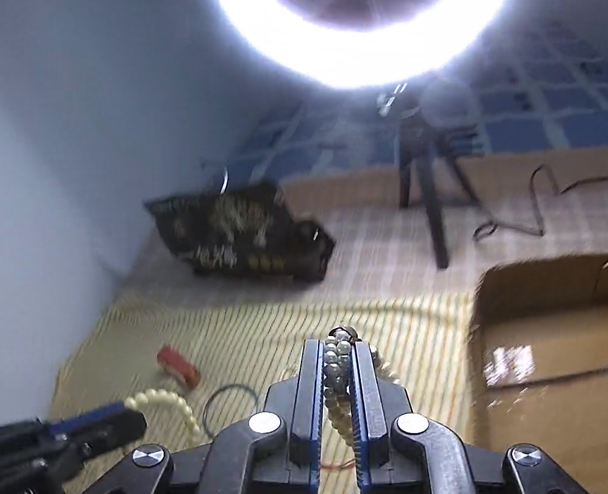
Given the spot at (593, 30) and the spot at (506, 355), the farther one from the lens is the spot at (593, 30).
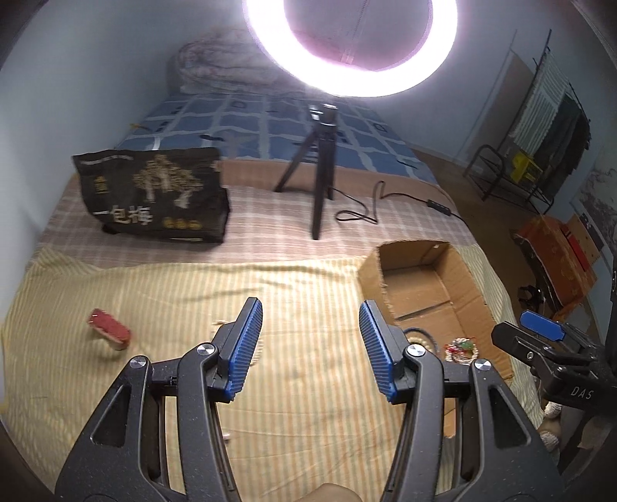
Given the spot at (242, 290) and the spot at (331, 433), the farther one from the lens is the spot at (242, 290).
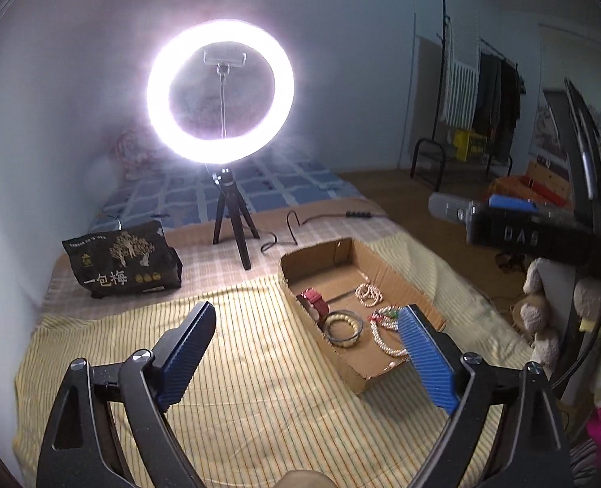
Given the spot at (413, 407) and the spot at (409, 196), the farther one from the lens is the spot at (409, 196).
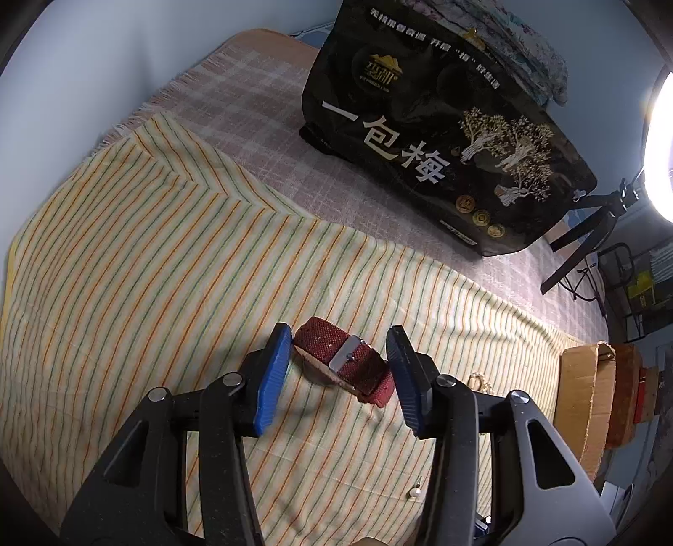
Given the spot at (231, 192) and the spot at (190, 373), the farther one from the lens is the spot at (231, 192).
